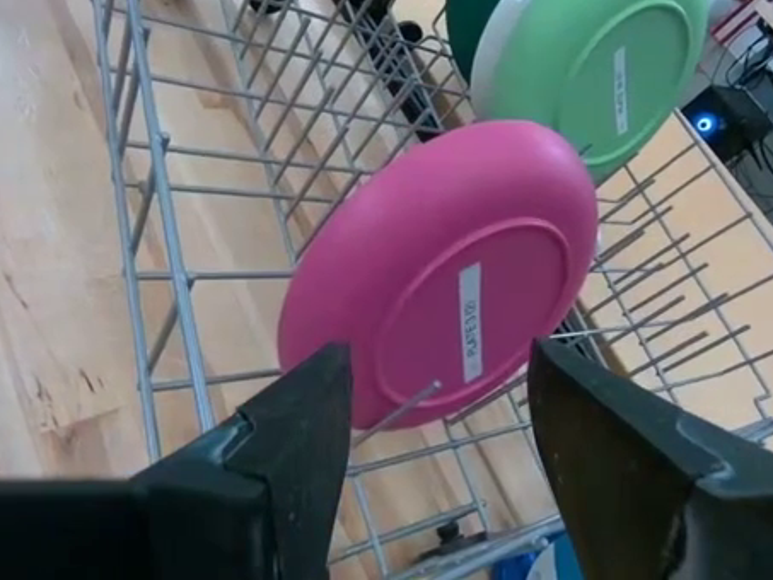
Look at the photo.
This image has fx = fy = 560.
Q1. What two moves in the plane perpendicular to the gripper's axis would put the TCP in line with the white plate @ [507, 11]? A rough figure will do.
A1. right 77 millimeters, up 97 millimeters

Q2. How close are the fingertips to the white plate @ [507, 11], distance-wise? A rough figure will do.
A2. approx. 408 millimeters

